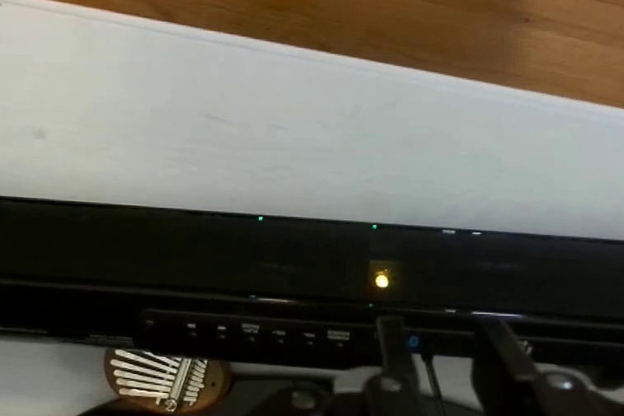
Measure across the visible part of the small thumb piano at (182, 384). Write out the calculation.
Real size ≈ 6.8 cm
Edge pixels: (104, 374), (226, 391)
Apparent size = √((226 − 104)² + (391 − 374)²) = 123 px
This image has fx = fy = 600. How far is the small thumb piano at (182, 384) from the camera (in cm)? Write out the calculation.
Depth = focal length × real size ÷ apparent size = 600 × 6.8 ÷ 123 = 33.2 cm
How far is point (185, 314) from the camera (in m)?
0.264
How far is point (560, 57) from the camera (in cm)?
90.3
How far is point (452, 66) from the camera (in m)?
0.914
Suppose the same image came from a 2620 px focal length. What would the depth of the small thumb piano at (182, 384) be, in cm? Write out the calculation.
Depth = focal length × real size ÷ apparent size = 2620 × 6.8 ÷ 123 = 144.8 cm
